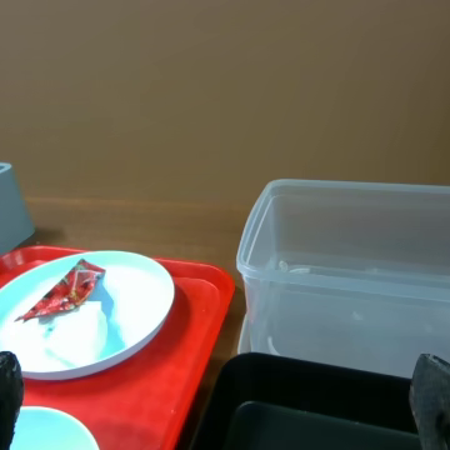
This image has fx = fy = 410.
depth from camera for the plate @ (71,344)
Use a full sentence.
As far as I can tell, the plate @ (71,344) is 14.0 in from the camera.

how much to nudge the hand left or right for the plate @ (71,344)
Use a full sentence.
Lining my fingers up with the plate @ (71,344) takes a sideways move of 5.1 in left.

